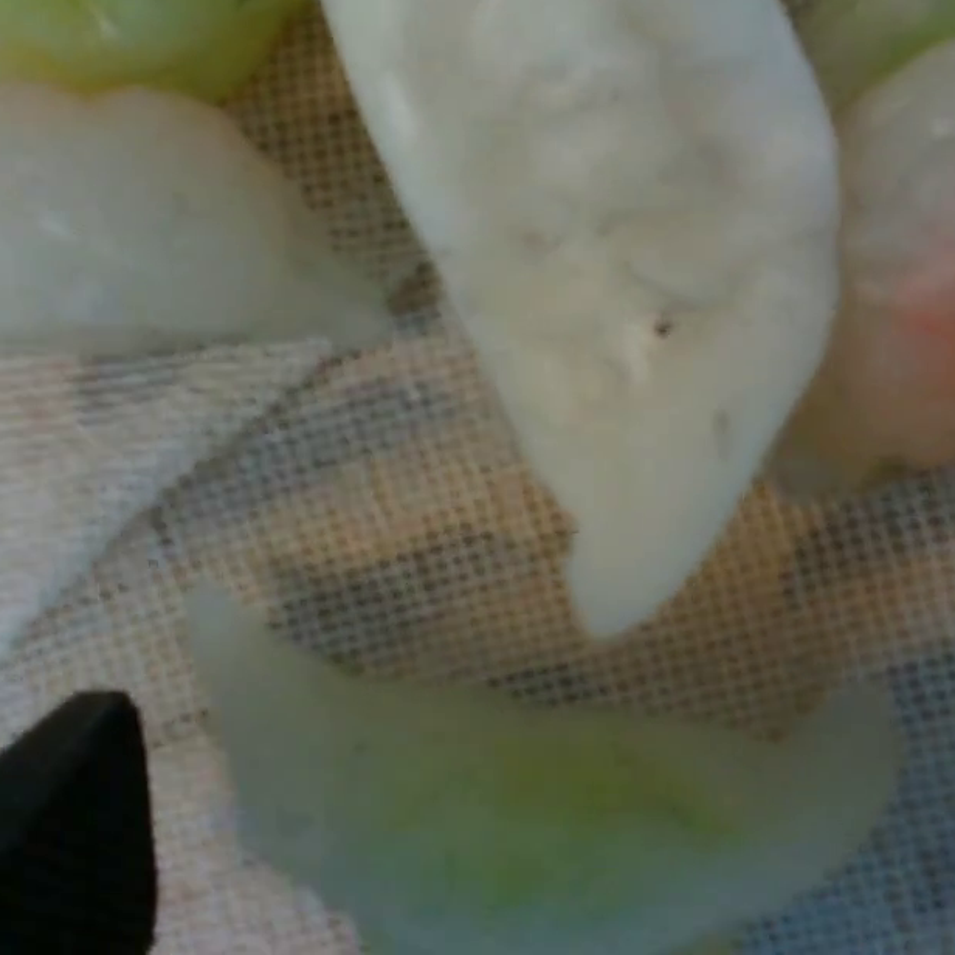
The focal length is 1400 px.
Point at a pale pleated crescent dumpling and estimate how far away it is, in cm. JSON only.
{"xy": [566, 45], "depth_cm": 10.6}
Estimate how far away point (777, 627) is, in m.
0.128
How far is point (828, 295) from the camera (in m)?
0.103
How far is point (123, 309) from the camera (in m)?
0.111
